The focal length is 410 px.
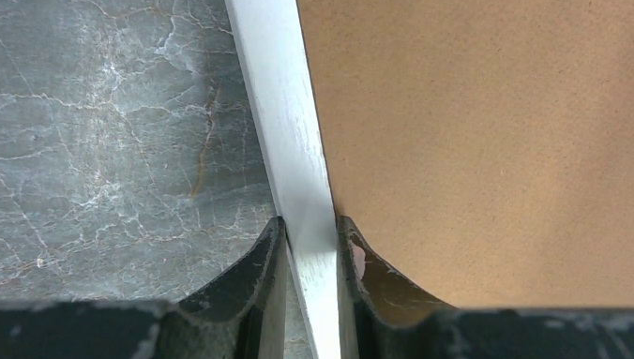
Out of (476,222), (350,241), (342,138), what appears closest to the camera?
(350,241)

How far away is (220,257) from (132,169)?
0.05 m

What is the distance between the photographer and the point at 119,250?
0.15 metres

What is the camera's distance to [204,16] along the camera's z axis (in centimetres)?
13.2

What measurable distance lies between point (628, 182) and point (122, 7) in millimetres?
224

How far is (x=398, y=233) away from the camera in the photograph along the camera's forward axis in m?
0.17

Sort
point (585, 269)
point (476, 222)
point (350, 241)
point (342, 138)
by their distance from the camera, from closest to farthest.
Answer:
1. point (350, 241)
2. point (342, 138)
3. point (476, 222)
4. point (585, 269)

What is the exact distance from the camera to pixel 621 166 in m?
0.18

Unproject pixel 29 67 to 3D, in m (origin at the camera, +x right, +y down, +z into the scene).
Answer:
(-0.089, -0.035, 0.124)

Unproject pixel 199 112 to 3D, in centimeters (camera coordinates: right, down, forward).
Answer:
(-4.1, -2.3, 14.3)

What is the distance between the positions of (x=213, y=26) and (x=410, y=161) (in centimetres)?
8.5

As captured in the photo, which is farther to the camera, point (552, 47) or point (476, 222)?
point (476, 222)

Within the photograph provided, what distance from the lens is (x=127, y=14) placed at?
12.6 centimetres

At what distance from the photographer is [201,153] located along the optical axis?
0.15 m

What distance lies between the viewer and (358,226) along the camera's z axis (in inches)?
6.37

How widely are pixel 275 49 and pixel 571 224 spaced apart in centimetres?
16.0

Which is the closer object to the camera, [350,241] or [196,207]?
[350,241]

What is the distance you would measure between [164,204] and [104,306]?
12.3cm

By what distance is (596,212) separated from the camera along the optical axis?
0.19 meters

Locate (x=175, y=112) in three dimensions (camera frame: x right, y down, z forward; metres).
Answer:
(-0.049, -0.023, 0.141)

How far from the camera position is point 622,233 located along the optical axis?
0.20 meters
